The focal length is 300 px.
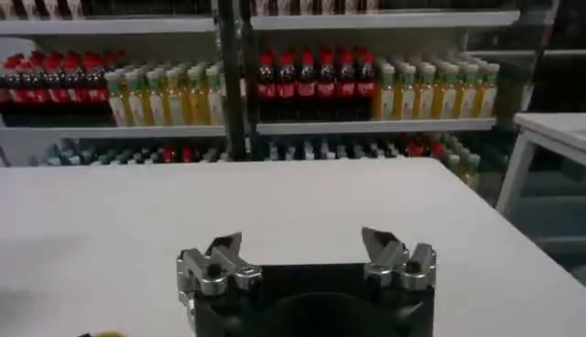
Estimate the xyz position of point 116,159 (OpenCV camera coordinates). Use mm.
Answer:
(-735, -60, 1230)

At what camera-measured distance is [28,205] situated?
500 mm

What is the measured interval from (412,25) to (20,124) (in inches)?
57.27

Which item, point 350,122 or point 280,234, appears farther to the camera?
point 350,122

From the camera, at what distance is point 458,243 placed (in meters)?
0.400

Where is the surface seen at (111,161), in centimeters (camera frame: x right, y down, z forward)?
(-76.5, -5.3, 124.1)

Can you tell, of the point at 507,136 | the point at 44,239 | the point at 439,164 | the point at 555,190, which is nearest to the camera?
the point at 44,239

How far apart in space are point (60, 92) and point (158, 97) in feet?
1.160

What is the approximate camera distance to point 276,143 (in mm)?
1348

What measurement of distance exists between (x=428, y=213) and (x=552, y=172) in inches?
82.92

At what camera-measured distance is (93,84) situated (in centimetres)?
108.0

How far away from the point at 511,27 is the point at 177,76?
1.180 meters

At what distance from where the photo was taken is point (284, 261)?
374 mm

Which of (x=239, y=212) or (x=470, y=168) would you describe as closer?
(x=239, y=212)

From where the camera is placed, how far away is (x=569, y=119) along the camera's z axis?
0.889 metres

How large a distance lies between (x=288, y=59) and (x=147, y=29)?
478mm

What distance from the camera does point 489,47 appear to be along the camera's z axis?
1.159m

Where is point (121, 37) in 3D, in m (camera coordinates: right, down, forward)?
(-0.749, -0.586, 1.282)

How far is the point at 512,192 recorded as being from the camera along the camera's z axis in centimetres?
100.1

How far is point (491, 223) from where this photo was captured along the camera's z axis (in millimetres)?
437

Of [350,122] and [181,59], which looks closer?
[350,122]

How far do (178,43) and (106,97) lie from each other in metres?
0.388

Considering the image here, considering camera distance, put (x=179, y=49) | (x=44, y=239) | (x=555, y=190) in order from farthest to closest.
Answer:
(x=555, y=190)
(x=179, y=49)
(x=44, y=239)
